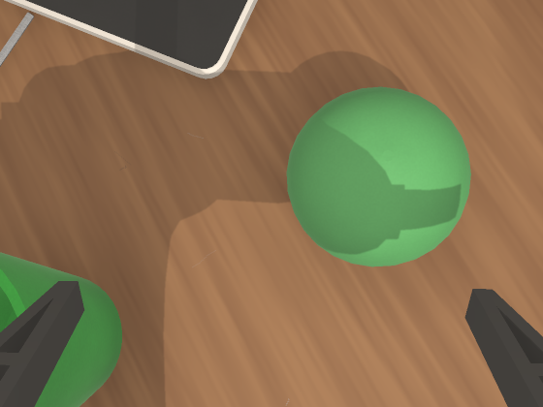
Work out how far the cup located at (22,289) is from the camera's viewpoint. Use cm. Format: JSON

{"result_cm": 14}

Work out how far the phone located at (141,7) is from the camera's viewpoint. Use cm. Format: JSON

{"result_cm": 23}

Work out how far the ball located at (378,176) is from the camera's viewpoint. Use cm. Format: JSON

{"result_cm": 15}

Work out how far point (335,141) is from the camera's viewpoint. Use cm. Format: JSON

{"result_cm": 15}

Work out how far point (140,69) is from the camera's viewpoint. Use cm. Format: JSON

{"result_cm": 23}

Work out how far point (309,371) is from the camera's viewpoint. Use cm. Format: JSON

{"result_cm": 20}

